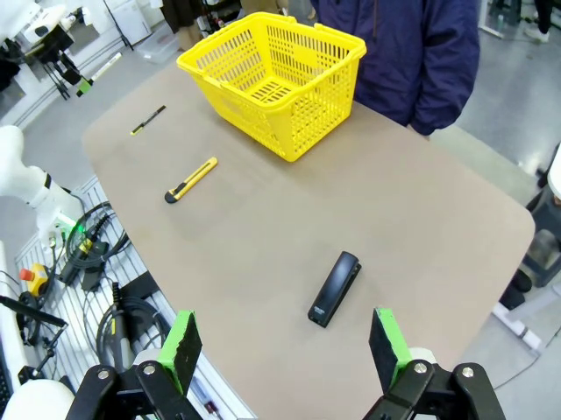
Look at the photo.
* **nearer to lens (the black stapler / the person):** black stapler
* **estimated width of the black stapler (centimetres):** 3.6
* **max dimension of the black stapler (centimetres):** 11.5
